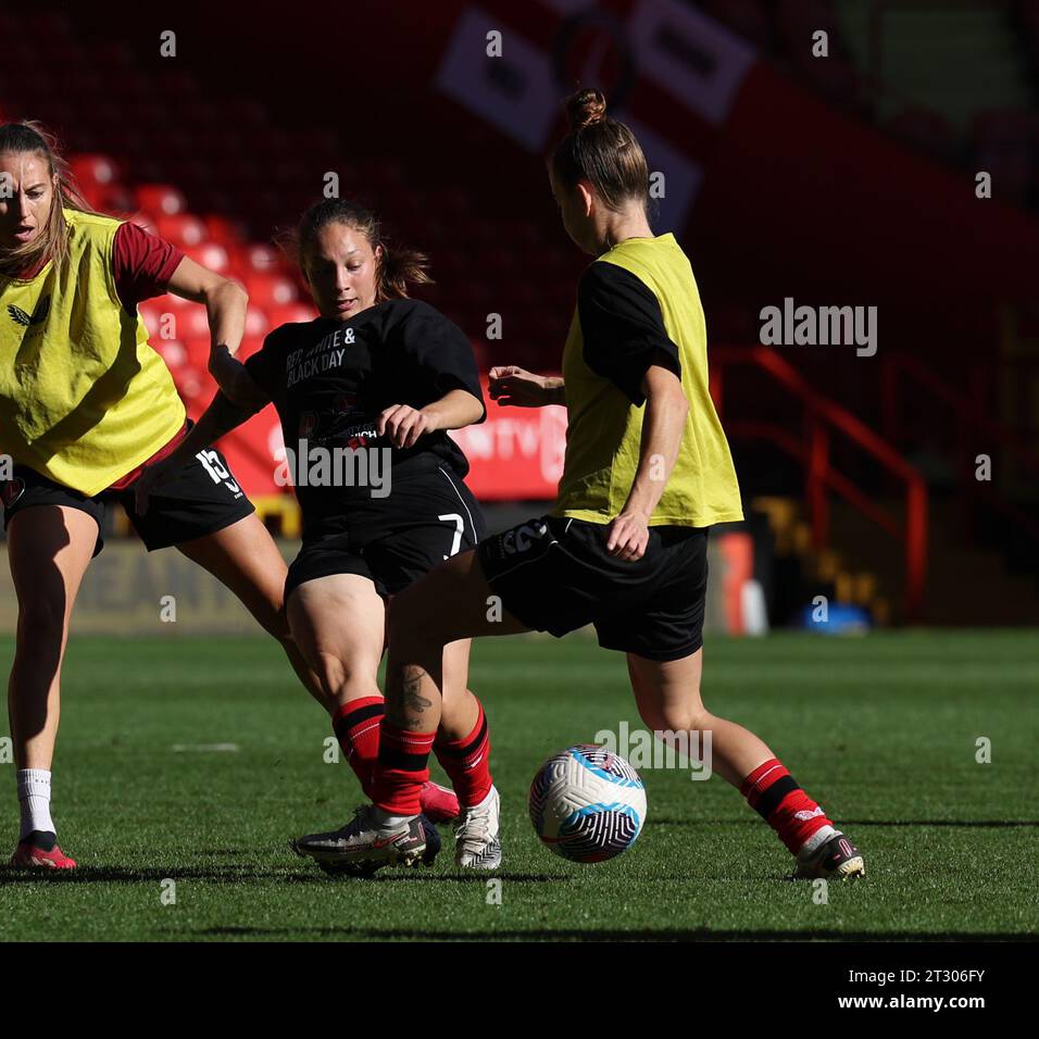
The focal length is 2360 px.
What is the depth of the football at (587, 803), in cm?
589.8
